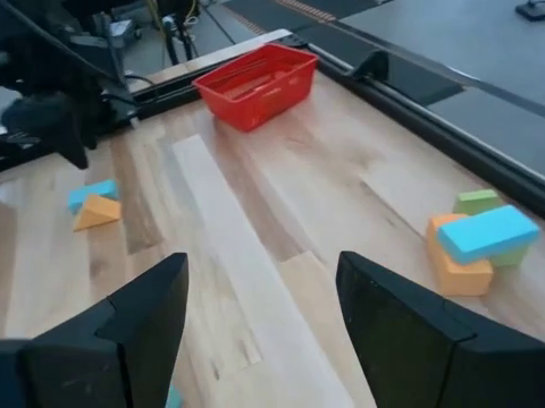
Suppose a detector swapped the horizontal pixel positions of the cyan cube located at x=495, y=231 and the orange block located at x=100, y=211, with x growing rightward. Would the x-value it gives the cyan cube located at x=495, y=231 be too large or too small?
Too small.

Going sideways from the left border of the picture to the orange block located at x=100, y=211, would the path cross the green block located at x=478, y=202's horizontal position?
No.

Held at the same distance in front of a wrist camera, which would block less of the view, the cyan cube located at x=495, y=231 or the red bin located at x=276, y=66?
The cyan cube.

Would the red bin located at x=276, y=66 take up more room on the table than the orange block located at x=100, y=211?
Yes.

